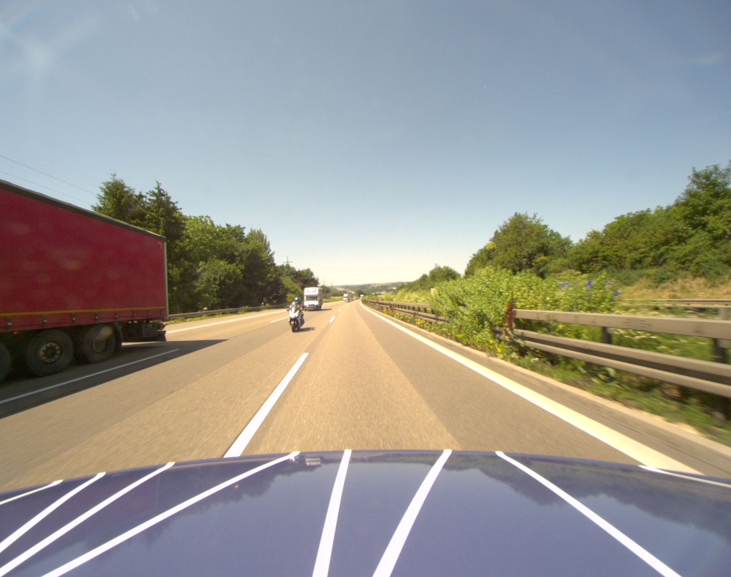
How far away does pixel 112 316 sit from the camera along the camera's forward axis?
7917mm

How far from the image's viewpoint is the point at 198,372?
6.68 meters

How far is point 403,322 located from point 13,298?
50.5 ft

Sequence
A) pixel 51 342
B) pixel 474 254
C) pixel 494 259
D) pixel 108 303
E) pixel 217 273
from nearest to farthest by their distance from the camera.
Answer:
pixel 51 342, pixel 108 303, pixel 217 273, pixel 494 259, pixel 474 254

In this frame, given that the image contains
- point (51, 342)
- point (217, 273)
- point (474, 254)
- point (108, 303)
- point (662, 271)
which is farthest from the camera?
point (474, 254)

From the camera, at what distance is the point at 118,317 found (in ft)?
26.3

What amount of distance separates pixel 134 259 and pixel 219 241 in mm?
41665

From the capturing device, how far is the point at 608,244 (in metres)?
37.3

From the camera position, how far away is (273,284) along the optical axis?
6755 centimetres

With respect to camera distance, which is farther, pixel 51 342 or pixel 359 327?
pixel 359 327

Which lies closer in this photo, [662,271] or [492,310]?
[492,310]

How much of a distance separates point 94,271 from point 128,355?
10.8 feet

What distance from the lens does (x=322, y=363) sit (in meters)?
7.61

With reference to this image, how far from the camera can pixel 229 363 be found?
7691 millimetres

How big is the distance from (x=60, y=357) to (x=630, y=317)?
1279cm

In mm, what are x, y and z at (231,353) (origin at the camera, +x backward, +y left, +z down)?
(-9119, 4330, 2095)

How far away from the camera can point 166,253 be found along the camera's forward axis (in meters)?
10.5

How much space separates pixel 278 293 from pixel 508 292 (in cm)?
6536

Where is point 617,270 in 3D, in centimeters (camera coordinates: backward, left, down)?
(-3468, -2776, -188)

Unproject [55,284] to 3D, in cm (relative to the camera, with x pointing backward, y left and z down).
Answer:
(-629, 704, -7)

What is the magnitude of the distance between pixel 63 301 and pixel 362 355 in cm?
738

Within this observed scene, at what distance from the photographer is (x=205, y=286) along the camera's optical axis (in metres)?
38.3

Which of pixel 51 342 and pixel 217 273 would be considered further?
pixel 217 273
